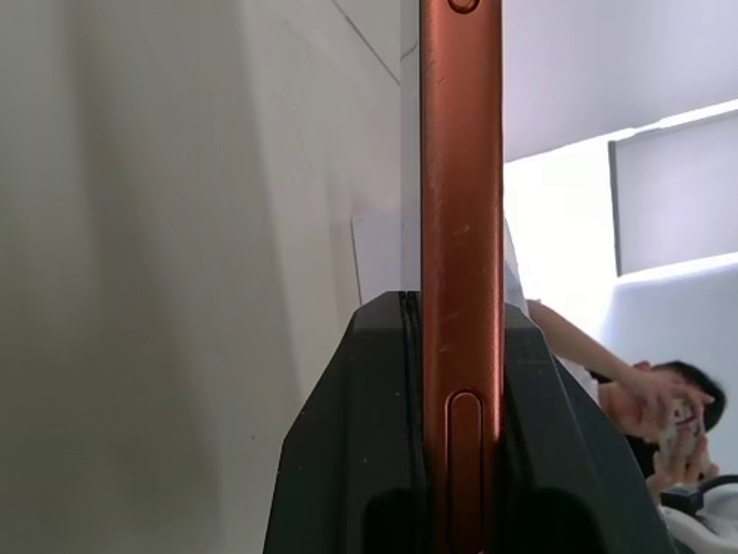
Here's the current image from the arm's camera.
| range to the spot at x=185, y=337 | 12.3 centimetres |
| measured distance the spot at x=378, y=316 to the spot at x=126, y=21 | 9.3 centimetres |
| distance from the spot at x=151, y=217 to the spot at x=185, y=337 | 2.6 centimetres |
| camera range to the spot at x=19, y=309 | 9.1 centimetres |
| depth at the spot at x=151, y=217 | 12.1 centimetres |
